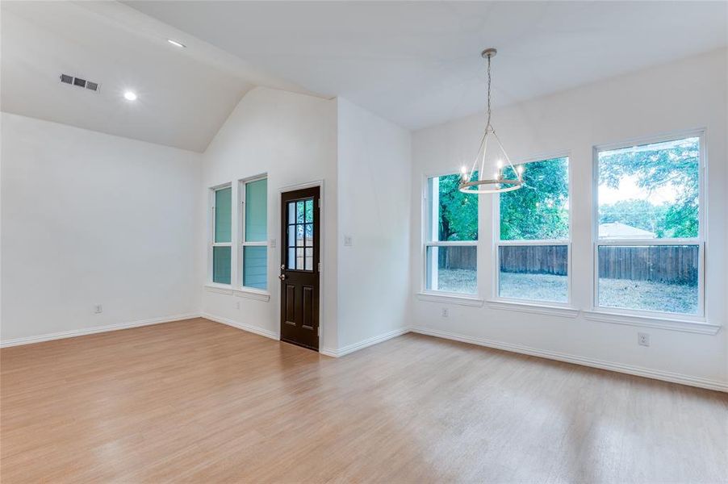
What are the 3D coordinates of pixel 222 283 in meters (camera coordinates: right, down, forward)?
(-2.58, 0.76, 6.07)

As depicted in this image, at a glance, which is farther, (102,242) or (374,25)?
(102,242)

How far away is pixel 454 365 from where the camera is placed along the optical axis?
368 centimetres

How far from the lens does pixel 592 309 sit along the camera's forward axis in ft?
12.0

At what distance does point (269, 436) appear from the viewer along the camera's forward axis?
2.32m

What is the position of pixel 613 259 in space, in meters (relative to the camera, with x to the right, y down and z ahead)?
(2.71, 0.19, 3.62)

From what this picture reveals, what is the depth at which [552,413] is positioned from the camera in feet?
8.63

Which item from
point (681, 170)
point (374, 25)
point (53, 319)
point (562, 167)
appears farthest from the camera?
point (53, 319)

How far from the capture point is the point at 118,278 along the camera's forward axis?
541 centimetres

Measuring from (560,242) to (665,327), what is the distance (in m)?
1.24

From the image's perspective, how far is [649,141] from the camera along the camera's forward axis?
3441 millimetres

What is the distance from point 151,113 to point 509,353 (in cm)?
626

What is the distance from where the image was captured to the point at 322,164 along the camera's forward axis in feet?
13.8

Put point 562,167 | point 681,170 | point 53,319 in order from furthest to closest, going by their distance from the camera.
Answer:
point 53,319 → point 562,167 → point 681,170

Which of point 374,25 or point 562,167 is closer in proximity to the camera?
point 374,25

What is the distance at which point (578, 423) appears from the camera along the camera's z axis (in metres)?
2.49

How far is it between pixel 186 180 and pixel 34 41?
2712 mm

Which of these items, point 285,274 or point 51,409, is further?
point 285,274

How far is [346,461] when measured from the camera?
6.76 ft

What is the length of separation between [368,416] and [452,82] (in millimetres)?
3441

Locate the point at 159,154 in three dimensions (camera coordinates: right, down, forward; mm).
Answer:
(-3634, -1555, 5910)

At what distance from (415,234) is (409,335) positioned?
152 centimetres

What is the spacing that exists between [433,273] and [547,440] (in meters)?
2.95
